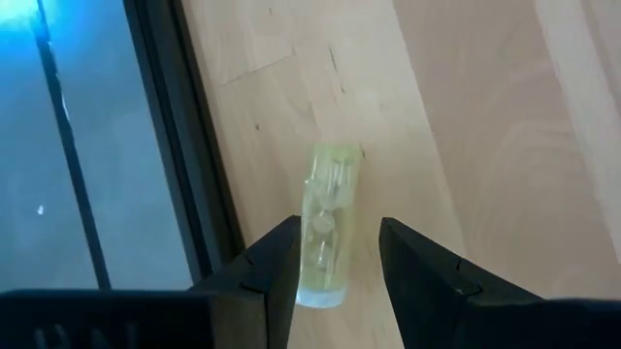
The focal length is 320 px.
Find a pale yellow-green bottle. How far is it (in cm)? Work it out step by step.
Pixel: (328, 225)
Edge pixels: (316, 307), (336, 145)
Size in the image = sqrt((336 - 316)^2 + (307 - 145)^2) = 163 px
Physical size: about 7.0 cm
Distance = focal length * physical size / size in the image = 320 * 7.0 / 163 = 13.7 cm
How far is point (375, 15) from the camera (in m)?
0.13
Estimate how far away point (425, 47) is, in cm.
12.8
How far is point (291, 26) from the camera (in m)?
0.15
